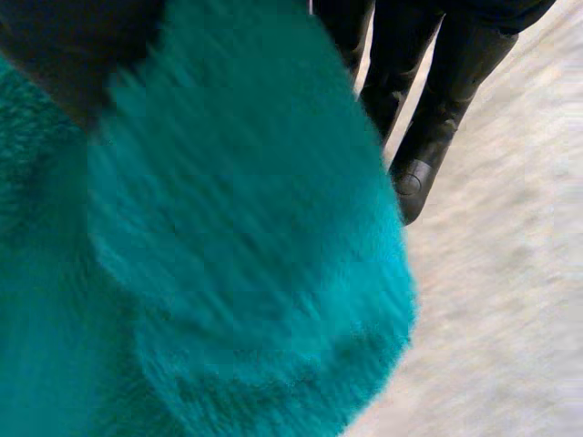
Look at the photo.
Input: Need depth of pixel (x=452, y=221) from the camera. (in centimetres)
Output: 50.3 centimeters
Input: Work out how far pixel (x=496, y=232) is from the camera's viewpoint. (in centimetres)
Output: 48.2 centimeters
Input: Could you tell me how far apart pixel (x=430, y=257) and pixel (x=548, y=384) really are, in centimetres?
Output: 19.6 centimeters
